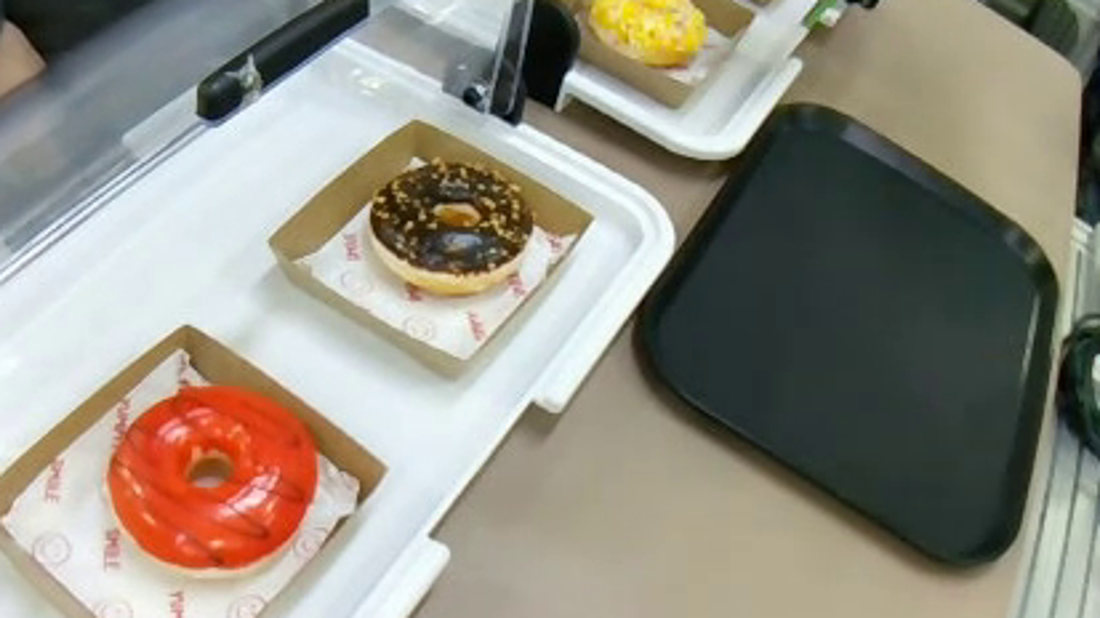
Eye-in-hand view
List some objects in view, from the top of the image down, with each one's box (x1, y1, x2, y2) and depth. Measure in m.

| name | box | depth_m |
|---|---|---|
| black tray | [637, 107, 1057, 565] | 0.591 |
| cardboard tray | [269, 123, 591, 376] | 0.553 |
| chocolate donut | [370, 160, 533, 296] | 0.541 |
| red frosted donut | [107, 386, 317, 573] | 0.437 |

